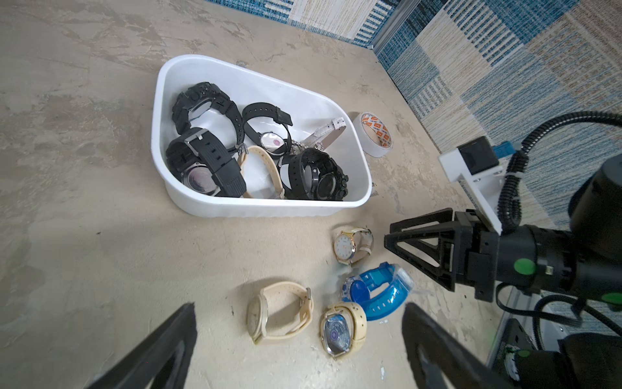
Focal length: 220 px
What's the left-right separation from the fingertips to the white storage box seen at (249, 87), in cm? It's 6.3 cm left.
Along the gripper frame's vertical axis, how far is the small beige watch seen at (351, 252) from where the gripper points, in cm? You'd move 9.6 cm down.
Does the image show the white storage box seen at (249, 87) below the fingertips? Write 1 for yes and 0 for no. 0.
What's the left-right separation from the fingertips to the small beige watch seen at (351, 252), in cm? It's 6.1 cm right.
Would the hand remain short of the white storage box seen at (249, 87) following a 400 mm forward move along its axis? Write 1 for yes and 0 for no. 0
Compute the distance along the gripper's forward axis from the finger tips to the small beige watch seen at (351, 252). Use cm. It's 14.1 cm.
